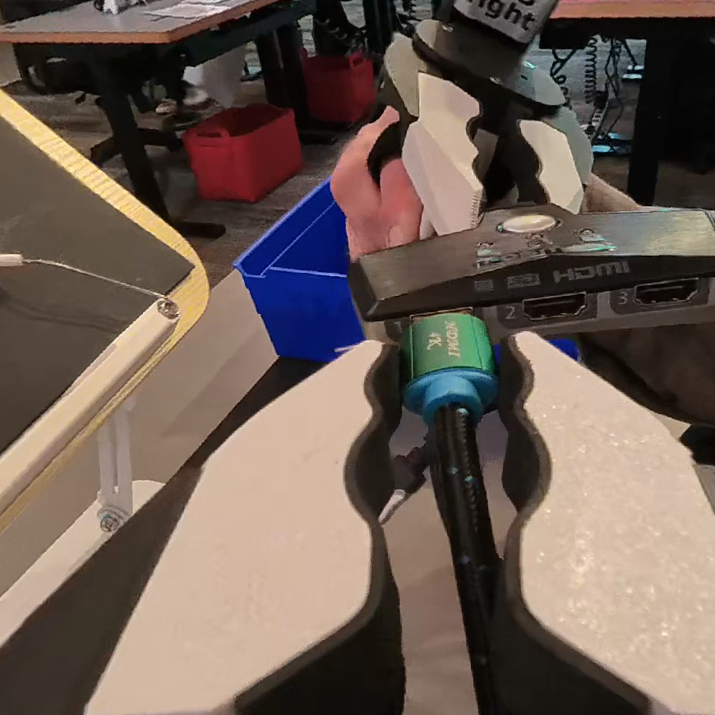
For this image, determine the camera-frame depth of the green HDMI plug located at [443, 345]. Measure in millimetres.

131 millimetres

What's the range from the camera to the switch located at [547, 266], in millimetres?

149 millimetres

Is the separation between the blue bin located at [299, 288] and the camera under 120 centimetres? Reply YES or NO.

YES

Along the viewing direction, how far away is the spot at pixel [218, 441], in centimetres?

55.8 centimetres

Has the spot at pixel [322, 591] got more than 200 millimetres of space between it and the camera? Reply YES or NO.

NO

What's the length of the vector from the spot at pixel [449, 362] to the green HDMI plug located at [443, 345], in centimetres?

0.6 centimetres

